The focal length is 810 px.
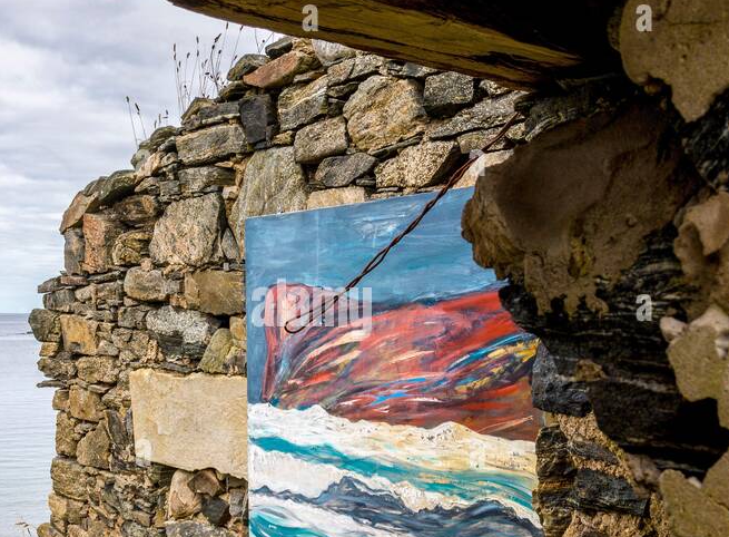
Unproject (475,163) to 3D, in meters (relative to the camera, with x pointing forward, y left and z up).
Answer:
(2.67, -0.35, 0.33)

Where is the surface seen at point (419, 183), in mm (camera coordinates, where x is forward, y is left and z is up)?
(2866, -184, 287)

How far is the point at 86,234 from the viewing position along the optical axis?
4.66 m

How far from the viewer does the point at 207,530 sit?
12.4ft

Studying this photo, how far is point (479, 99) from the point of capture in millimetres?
2724

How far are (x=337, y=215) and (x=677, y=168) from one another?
1.77 meters

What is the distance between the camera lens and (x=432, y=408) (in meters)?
2.70

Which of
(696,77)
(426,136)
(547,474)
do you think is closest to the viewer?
(696,77)

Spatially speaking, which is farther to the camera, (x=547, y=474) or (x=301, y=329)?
(x=301, y=329)

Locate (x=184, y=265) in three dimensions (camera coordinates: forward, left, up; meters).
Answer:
(3.94, 0.89, 0.01)

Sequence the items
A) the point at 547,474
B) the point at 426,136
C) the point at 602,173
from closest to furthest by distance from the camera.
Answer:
the point at 602,173
the point at 547,474
the point at 426,136

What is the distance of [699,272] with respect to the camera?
126 cm

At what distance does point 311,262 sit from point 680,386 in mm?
2101

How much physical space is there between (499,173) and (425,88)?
126 cm

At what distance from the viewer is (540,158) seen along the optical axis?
1676mm

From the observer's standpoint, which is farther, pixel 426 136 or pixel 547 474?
pixel 426 136

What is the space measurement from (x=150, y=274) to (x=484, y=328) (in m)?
2.18

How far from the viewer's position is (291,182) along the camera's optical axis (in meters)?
3.42

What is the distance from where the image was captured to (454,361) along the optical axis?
2.64m

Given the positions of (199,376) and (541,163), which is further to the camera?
(199,376)

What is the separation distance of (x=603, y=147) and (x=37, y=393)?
2145 cm

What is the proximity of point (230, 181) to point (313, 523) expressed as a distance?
161 cm

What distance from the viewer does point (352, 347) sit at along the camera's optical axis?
118 inches
